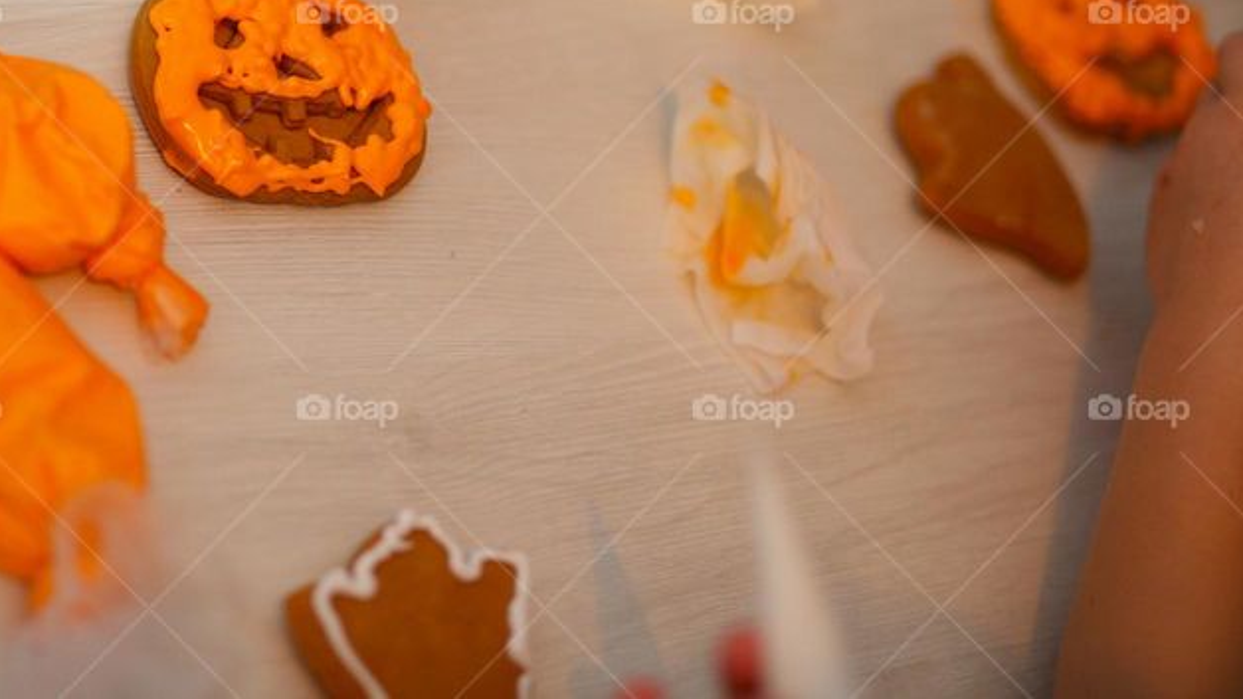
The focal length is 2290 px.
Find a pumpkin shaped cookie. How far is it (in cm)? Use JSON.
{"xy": [274, 82], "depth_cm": 50.7}
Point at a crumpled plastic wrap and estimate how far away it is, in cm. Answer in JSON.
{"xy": [764, 244], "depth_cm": 54.7}
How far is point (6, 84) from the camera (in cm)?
48.8
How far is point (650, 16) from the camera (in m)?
0.578
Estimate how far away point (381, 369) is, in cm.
50.5
